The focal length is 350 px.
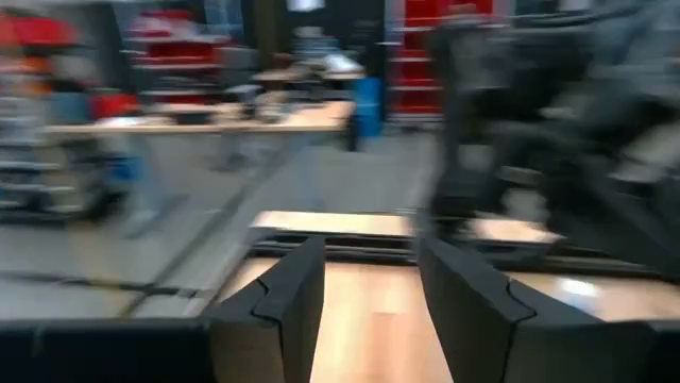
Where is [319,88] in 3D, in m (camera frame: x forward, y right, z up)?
(3.050, -0.209, 0.937)

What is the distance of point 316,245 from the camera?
0.099 meters

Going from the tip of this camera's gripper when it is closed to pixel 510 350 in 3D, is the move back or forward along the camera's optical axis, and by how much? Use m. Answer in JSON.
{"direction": "back", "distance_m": 0.051}

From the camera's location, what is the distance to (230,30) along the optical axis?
4.040 meters

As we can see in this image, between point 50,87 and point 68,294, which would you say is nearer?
point 68,294

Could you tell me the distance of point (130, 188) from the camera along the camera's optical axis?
2955 millimetres

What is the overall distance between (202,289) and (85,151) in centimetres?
147.3

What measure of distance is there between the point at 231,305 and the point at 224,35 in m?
4.636

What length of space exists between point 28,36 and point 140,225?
1.276 meters

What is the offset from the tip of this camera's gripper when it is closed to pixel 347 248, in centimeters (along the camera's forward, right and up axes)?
(53.2, -0.1, -8.1)

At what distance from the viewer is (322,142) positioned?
398.9 cm

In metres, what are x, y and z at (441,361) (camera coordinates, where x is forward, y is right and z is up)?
(0.431, 0.124, -0.210)

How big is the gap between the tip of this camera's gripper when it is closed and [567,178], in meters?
0.174

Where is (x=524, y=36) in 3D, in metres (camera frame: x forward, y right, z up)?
(0.272, 0.145, 0.126)

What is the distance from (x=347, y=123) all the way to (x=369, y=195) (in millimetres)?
899

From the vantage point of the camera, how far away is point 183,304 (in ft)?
5.695

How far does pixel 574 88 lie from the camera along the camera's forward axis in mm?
261

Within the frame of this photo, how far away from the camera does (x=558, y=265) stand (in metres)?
0.572

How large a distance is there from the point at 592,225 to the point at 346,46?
13.784ft

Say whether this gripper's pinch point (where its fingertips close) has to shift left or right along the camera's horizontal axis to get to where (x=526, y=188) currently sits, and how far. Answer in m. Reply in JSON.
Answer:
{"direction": "right", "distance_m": 0.111}

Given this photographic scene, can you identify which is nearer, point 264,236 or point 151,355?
point 151,355

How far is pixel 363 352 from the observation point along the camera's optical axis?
44.7 centimetres

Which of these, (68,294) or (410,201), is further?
(410,201)

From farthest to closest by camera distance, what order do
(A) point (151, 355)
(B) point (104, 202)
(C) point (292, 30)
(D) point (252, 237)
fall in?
(C) point (292, 30)
(B) point (104, 202)
(D) point (252, 237)
(A) point (151, 355)

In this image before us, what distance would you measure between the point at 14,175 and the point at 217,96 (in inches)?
57.25

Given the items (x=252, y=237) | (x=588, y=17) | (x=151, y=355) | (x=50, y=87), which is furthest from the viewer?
(x=50, y=87)

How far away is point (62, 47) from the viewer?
2160mm
